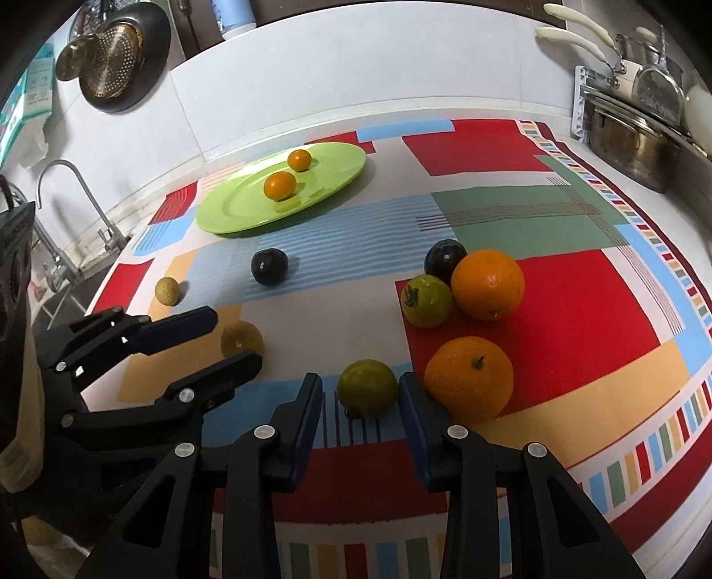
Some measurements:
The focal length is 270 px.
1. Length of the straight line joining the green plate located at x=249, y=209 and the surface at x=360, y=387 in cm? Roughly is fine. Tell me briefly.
Approximately 26cm.
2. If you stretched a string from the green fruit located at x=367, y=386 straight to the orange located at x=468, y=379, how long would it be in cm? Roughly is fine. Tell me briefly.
Somewhere around 4cm.
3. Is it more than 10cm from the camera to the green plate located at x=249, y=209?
yes
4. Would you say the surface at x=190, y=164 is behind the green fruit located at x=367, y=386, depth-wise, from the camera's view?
yes
